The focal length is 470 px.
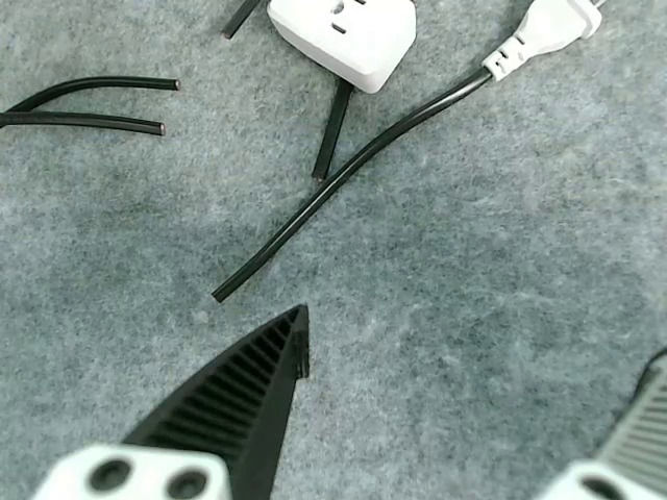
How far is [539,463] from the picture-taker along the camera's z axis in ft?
0.530

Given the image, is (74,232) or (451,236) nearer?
(451,236)

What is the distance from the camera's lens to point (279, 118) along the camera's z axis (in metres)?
0.186

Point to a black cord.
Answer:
[547,33]

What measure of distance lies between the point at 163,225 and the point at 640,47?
0.190m

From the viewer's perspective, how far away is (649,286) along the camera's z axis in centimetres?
16.1

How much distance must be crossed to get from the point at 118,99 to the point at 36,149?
0.136 ft

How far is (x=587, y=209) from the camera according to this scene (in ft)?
0.545

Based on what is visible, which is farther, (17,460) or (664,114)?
(17,460)

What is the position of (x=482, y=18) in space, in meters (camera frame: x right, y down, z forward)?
(0.056, -0.088, 0.178)

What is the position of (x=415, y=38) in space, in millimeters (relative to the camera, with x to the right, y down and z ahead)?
(30, -79, 175)

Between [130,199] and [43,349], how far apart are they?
7.0cm

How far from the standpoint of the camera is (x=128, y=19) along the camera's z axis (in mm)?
200

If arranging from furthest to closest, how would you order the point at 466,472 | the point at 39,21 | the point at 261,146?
1. the point at 39,21
2. the point at 261,146
3. the point at 466,472

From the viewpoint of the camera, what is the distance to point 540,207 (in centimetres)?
16.8

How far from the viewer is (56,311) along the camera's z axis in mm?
192

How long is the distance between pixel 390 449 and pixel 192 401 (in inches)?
3.95

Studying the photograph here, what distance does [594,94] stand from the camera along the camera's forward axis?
17.0 centimetres
